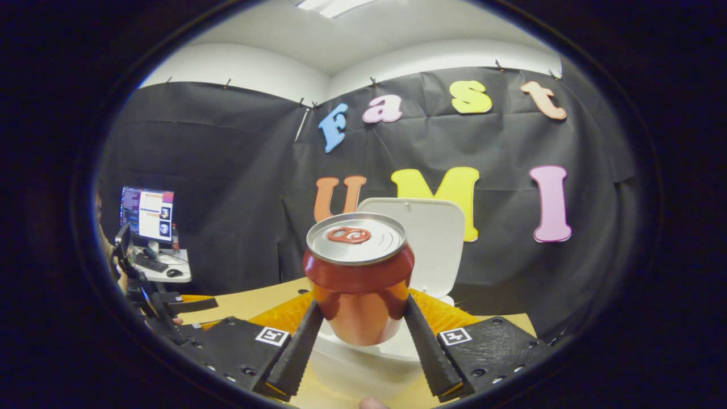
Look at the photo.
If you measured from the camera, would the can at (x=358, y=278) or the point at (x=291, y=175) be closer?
can at (x=358, y=278)
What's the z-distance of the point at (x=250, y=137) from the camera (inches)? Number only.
35.1
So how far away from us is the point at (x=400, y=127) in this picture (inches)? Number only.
29.8
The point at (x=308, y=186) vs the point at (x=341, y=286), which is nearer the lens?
point at (x=341, y=286)
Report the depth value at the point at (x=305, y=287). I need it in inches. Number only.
32.0
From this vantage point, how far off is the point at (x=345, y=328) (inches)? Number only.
4.0
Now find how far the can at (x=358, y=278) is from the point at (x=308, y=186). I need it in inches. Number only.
40.1
